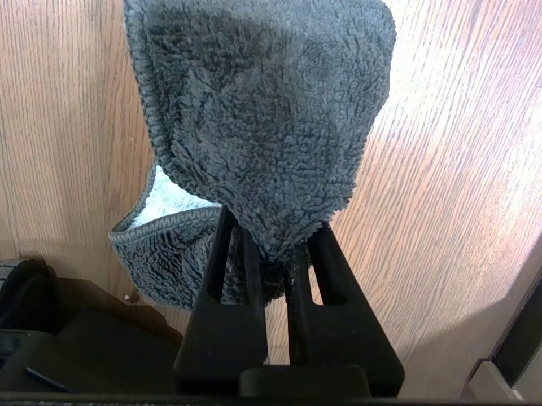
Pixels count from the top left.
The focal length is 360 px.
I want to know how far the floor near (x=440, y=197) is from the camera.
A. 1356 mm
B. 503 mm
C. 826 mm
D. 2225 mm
B. 503 mm
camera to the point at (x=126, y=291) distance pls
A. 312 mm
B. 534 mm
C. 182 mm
B. 534 mm
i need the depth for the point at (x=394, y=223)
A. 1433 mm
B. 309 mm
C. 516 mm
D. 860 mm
C. 516 mm
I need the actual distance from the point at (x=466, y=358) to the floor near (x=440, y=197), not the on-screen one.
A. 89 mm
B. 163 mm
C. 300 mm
C. 300 mm
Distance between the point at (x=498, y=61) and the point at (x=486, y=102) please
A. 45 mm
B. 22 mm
A. 45 mm
